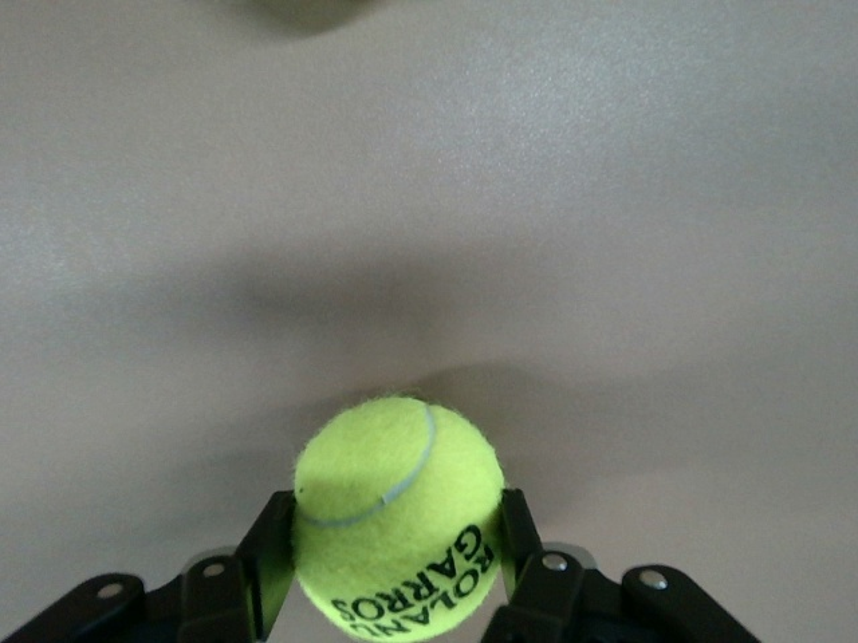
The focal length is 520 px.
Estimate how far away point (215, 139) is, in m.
0.162
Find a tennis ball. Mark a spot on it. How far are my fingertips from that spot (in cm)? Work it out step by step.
Where the fingertips would meet: pixel (398, 512), depth ≈ 16.4 cm
Tennis ball: pixel (400, 481), depth ≈ 12.7 cm
Ahead = object depth − fingertip depth = 12.7 − 16.4 = -3.7 cm
Right of the fingertips ≈ 0.3 cm
Down from the fingertips ≈ -2.1 cm
Distance = √(ahead² + right² + down²) = √((-3.7)² + 0.3² + (-2.1)²) = 4.3 cm
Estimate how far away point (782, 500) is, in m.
0.182
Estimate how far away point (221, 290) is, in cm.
17.2
